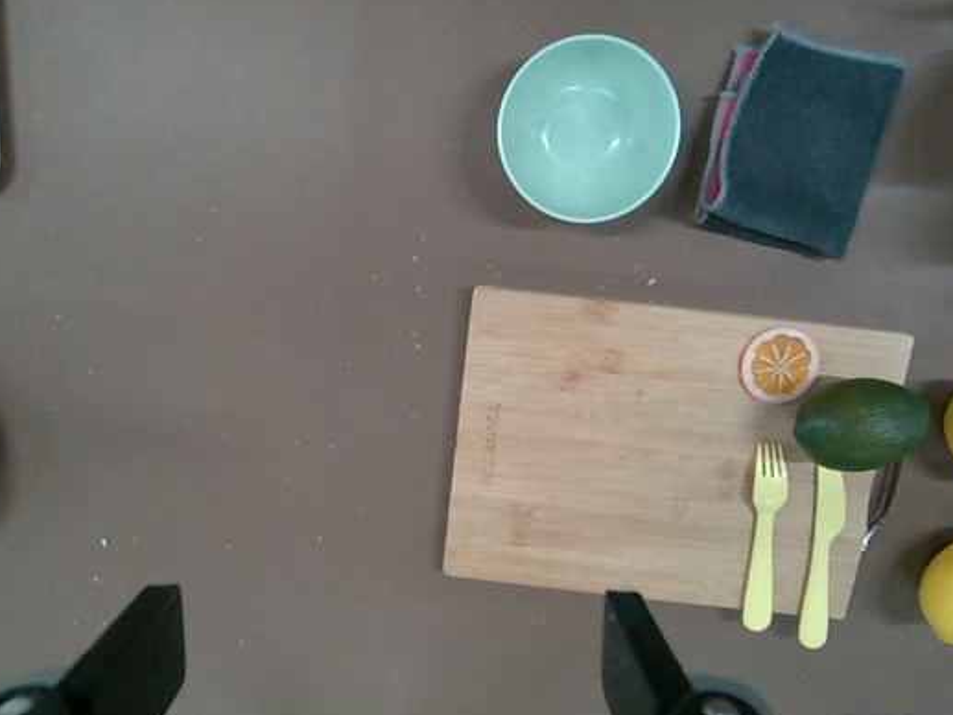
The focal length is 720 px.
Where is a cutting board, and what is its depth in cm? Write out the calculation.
Pixel: (612, 426)
Endpoints: (660, 600), (693, 311)
Span in pixels = √((693 − 660)² + (600 − 311)²) = 291 px
Physical span ≈ 23.7 cm
Distance = focal length × physical span / span in pixels = 720 × 23.7 / 291 = 58.6 cm
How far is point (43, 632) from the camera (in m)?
0.631
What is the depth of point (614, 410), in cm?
54.5
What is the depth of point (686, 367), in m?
0.534
